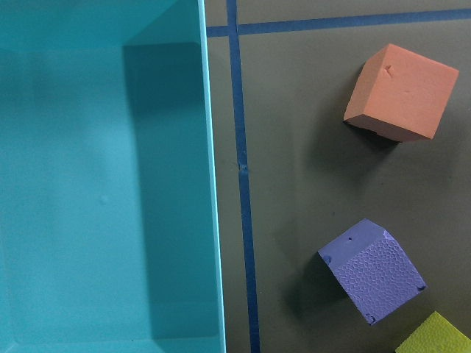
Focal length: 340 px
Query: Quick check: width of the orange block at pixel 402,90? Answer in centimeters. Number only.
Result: 7.9
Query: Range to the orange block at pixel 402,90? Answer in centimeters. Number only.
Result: 28.1
